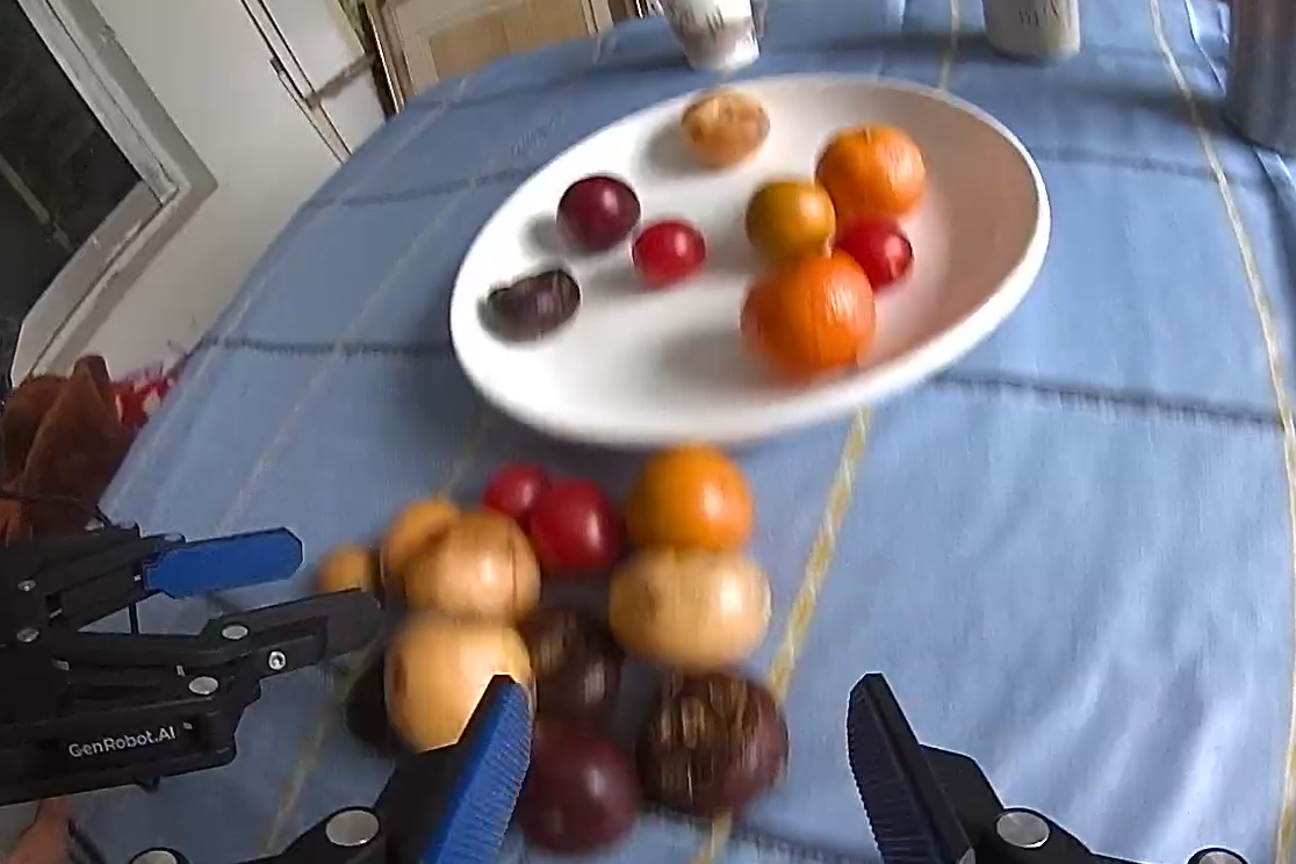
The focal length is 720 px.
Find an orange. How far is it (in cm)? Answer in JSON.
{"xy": [871, 171], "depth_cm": 25.6}
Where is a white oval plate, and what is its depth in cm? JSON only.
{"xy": [645, 365], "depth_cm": 27.7}
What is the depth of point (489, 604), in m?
0.212
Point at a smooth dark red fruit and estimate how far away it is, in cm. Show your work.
Pixel: (664, 250)
Edges: (634, 265), (703, 238)
Size in pixels = √((703 − 634)² + (265 − 238)²) = 74 px
Real size ≈ 3.1 cm
Distance = focal length × real size ÷ size in pixels = 720 × 3.1 ÷ 74 = 30.2 cm
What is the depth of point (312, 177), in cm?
128.2
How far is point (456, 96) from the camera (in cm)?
59.7
